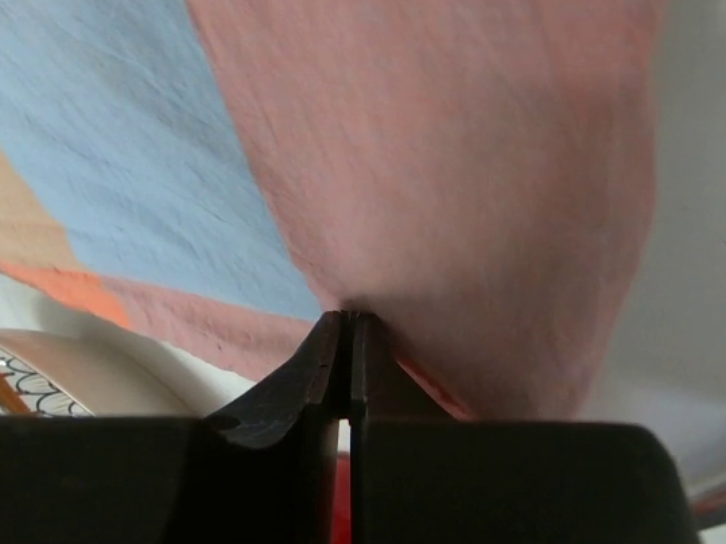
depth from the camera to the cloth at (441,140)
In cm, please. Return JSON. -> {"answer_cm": 10.3}
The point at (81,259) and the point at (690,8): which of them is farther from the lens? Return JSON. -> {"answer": "point at (81,259)"}
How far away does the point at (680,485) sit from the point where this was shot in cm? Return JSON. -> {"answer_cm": 3.2}
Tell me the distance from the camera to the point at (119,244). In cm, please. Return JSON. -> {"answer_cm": 19.0}
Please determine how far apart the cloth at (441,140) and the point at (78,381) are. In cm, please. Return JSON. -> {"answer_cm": 21.2}
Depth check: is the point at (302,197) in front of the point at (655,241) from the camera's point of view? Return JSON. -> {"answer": false}
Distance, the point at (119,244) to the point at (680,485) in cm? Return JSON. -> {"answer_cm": 19.2}
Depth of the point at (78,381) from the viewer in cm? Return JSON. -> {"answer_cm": 24.0}
